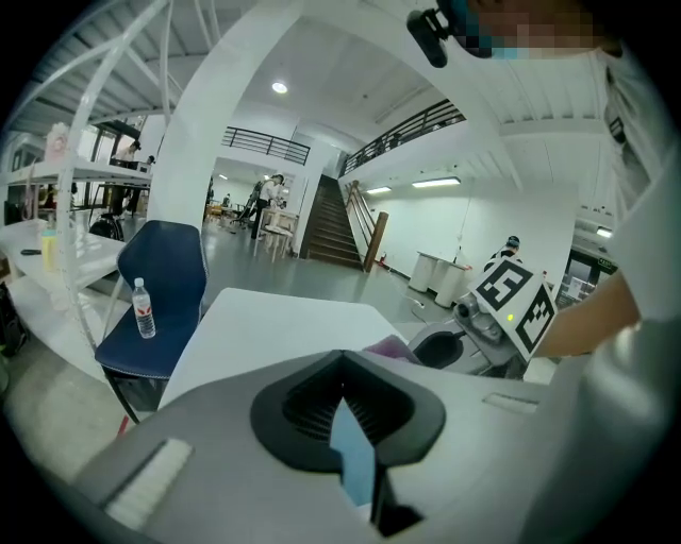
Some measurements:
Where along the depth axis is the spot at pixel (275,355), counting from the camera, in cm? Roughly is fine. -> 31
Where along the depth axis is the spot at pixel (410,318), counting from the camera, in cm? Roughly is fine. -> 179
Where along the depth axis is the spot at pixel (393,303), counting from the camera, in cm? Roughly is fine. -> 211
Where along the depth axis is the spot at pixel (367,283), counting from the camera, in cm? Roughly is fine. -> 263
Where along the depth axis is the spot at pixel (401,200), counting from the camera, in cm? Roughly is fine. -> 396
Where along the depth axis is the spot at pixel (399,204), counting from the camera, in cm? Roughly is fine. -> 401
